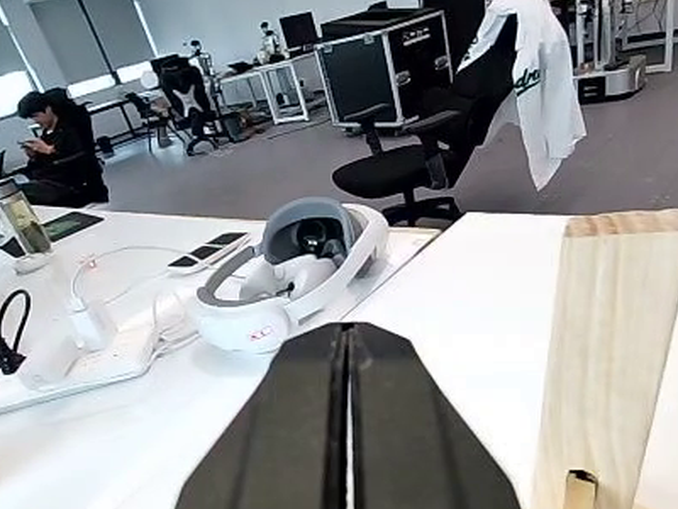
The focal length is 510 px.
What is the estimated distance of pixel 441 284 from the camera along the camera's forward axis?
0.529 m

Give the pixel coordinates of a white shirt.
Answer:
(527, 72)

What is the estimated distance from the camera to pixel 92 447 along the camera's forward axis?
42.6cm

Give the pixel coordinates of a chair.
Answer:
(407,175)

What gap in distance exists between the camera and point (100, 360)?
54.5 cm

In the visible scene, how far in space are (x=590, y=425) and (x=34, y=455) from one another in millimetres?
462

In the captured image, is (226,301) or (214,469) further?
(226,301)

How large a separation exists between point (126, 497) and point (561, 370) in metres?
0.346

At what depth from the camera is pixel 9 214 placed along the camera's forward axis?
0.952 meters

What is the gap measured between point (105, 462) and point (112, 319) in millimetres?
239

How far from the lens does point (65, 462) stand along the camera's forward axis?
1.362 ft

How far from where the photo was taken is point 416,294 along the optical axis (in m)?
0.523

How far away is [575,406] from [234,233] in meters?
0.708

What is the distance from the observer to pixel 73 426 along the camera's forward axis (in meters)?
0.456

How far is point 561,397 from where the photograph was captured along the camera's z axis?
0.143 metres

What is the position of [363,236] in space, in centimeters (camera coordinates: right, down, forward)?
(2.7, -1.9, 56.5)

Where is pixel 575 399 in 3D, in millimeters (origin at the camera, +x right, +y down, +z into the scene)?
(67, 41, 141)
